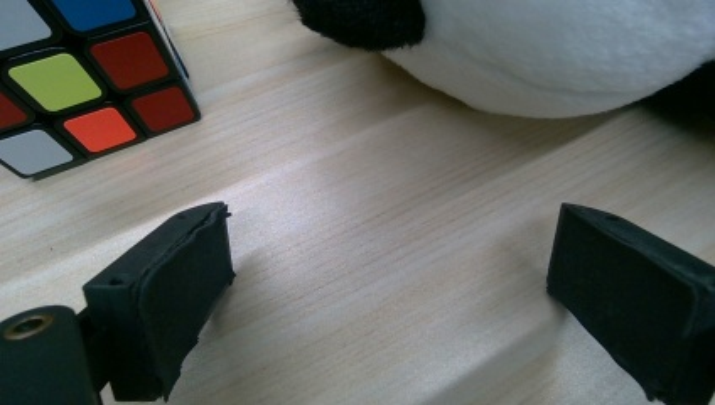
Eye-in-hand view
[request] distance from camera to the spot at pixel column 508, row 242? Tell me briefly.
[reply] The camera sees the spot at pixel column 508, row 242 at a depth of 10.5 centimeters.
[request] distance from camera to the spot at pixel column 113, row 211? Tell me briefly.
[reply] The camera sees the spot at pixel column 113, row 211 at a depth of 11.0 centimeters.
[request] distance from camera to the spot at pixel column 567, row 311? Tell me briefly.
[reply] The camera sees the spot at pixel column 567, row 311 at a depth of 9.6 centimeters.
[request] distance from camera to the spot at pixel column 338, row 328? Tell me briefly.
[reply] The camera sees the spot at pixel column 338, row 328 at a depth of 9.4 centimeters.
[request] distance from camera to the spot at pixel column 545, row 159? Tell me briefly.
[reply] The camera sees the spot at pixel column 545, row 159 at a depth of 11.7 centimeters.
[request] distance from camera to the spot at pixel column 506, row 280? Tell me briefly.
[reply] The camera sees the spot at pixel column 506, row 280 at a depth of 10.0 centimeters.
